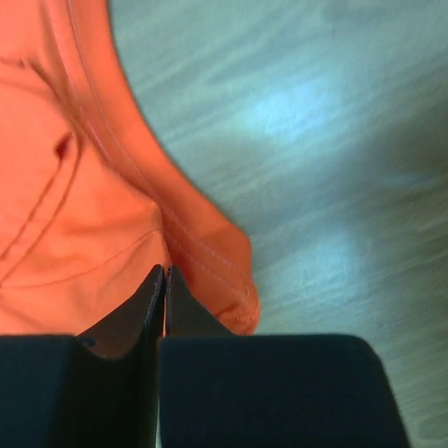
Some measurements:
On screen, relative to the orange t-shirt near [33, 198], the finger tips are lower.
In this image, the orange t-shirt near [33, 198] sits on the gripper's left.
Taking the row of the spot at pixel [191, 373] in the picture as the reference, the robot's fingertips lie above it.
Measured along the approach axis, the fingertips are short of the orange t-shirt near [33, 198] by 2 inches.
